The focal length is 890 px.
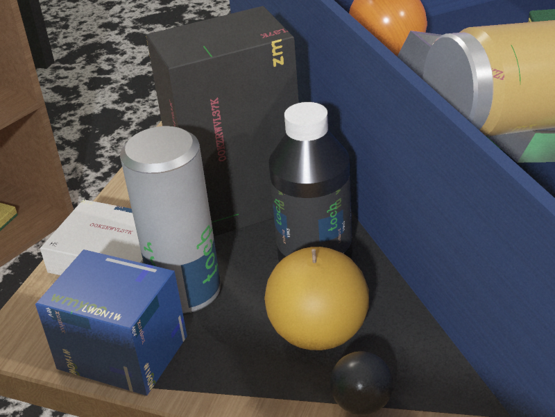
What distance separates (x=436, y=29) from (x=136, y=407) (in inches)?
22.51

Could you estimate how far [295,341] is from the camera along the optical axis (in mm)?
593

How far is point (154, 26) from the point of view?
2.839 m

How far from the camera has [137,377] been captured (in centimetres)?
58.6

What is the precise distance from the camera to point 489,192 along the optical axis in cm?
50.3

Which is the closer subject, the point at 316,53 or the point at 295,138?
the point at 295,138

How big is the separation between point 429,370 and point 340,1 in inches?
19.02

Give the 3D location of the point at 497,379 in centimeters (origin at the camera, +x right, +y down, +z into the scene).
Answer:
(13.9, 10.8, 56.4)

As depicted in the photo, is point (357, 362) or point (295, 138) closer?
point (357, 362)

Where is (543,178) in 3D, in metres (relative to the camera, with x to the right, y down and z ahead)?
(0.223, -0.025, 0.748)

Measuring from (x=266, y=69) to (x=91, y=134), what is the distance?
5.802 feet

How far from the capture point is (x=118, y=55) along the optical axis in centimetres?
270.2

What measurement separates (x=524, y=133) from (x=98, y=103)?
1.992m

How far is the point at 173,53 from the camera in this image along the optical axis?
0.642 m

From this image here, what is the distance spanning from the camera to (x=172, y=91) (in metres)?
0.635

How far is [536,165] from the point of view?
0.763 metres

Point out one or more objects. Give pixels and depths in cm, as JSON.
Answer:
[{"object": "bottle", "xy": [310, 184], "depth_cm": 62.2}, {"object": "jar", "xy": [497, 76], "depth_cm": 56.6}, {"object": "box", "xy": [113, 320], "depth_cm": 56.3}]
